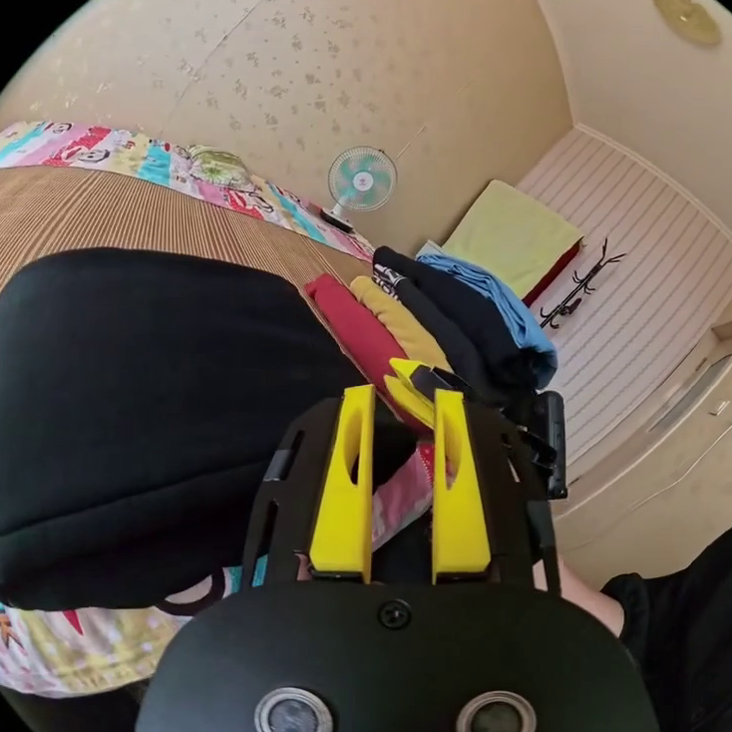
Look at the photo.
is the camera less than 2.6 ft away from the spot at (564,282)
nope
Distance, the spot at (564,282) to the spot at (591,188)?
3.3 ft
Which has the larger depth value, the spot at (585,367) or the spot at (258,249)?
the spot at (585,367)
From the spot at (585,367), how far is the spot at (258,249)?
7.3 ft
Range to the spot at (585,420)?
5.6 ft
